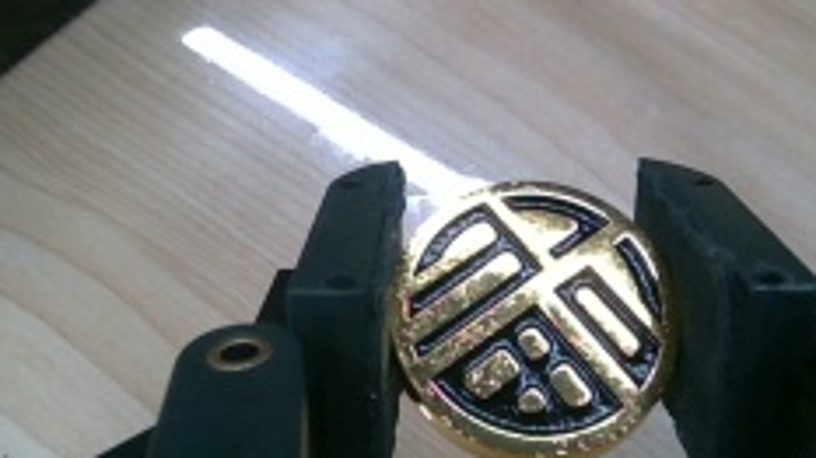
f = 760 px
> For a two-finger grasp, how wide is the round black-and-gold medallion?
28 mm
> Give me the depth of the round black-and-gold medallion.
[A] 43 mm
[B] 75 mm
B
